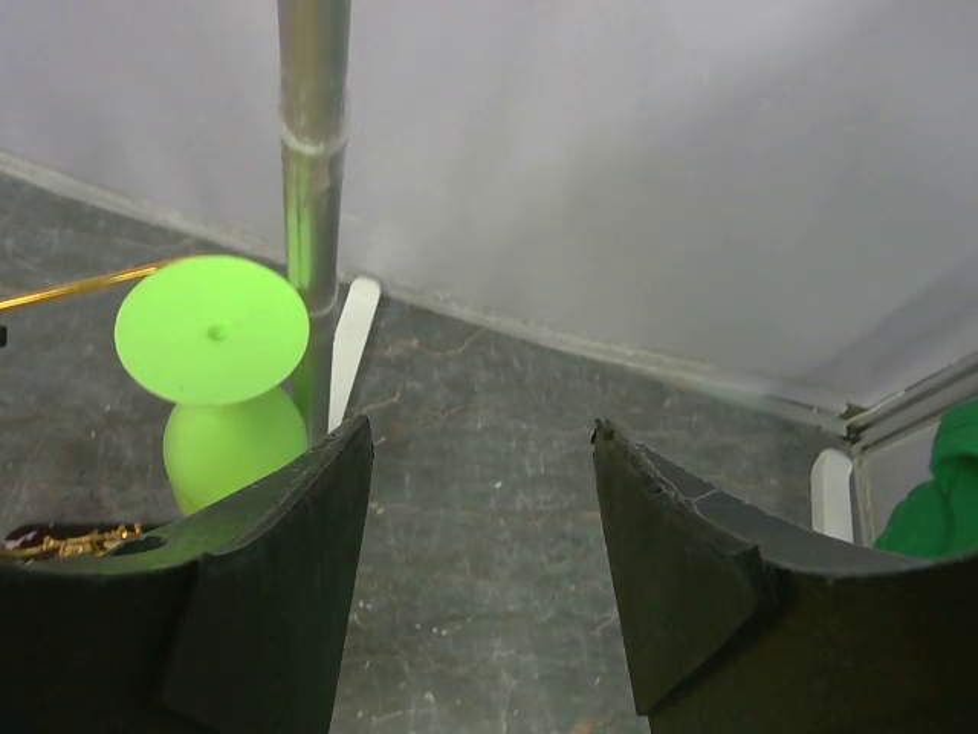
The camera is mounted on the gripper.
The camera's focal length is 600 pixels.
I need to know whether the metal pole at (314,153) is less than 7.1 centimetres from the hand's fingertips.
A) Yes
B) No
B
